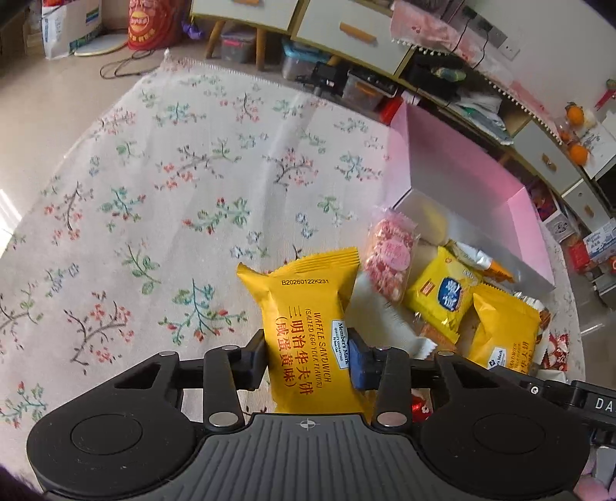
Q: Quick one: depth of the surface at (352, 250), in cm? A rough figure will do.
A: 17
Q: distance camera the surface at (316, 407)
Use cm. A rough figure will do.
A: 12
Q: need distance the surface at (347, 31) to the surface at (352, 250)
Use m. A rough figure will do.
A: 0.92
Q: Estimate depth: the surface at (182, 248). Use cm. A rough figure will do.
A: 19
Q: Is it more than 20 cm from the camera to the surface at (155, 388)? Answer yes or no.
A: No
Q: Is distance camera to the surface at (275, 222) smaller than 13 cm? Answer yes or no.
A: No
